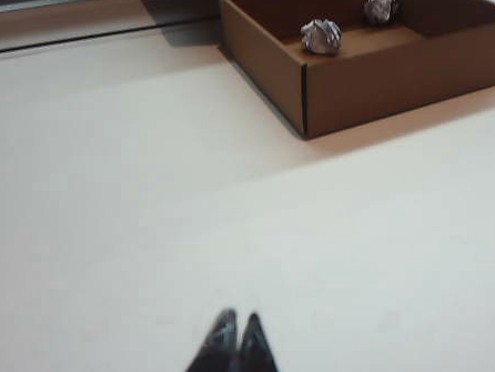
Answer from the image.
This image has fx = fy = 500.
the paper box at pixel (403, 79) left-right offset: right: 4 inches
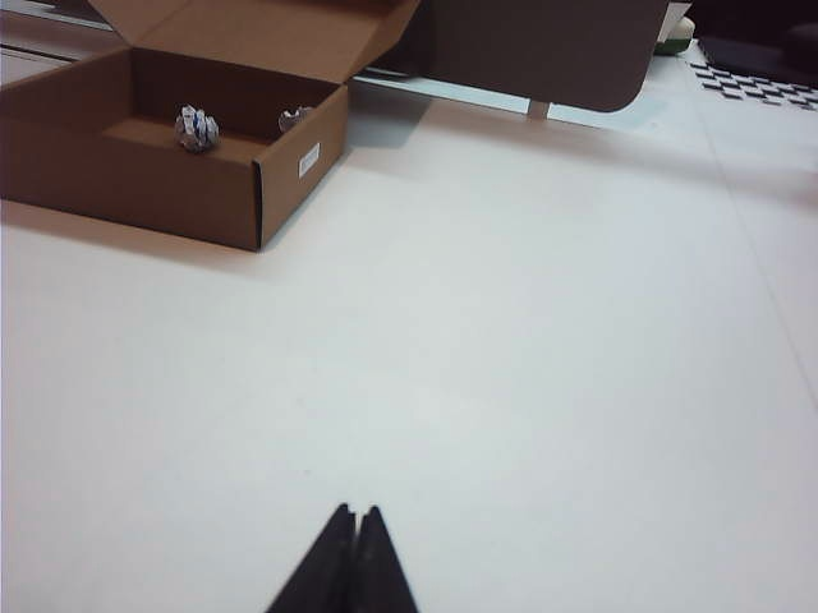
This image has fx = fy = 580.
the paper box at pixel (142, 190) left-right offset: left: 7 inches
